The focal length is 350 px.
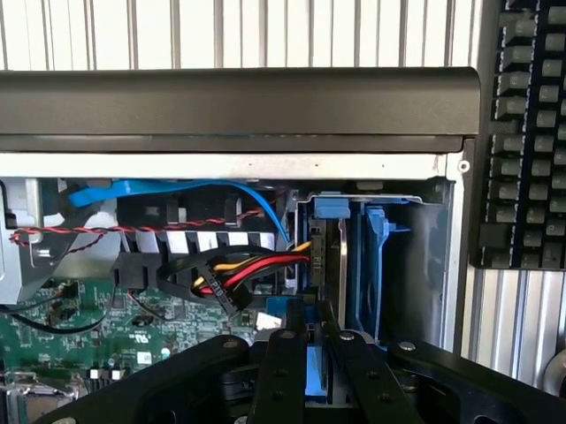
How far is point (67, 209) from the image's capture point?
0.616 ft

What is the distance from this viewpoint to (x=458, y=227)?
15.2 centimetres

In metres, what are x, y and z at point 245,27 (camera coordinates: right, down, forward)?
(-0.034, -0.171, 0.314)

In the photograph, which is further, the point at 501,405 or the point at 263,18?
the point at 263,18

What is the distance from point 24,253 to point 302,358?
0.773 feet

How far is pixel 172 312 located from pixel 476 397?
0.941 ft

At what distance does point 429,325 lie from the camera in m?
0.181

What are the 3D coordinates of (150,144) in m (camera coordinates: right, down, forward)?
(-0.057, -0.031, 0.151)

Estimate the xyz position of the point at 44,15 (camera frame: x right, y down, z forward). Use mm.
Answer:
(-221, -186, 319)

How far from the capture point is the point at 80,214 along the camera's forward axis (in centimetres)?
19.9

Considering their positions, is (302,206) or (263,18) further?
(263,18)

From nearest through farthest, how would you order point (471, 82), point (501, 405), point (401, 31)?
point (501, 405)
point (471, 82)
point (401, 31)

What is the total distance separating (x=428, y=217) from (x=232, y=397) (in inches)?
5.22

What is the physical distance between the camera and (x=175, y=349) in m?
0.327

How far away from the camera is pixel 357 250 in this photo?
0.678ft

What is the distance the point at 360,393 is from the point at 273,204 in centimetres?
15.0

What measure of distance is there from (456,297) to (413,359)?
73 mm

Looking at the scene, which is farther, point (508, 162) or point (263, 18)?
point (263, 18)

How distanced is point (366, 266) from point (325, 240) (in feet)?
0.179

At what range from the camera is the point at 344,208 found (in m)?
0.161

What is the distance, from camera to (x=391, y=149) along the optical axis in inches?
5.76

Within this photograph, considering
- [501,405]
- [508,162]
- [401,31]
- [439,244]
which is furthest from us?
[401,31]

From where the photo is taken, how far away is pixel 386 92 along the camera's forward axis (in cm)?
14.3
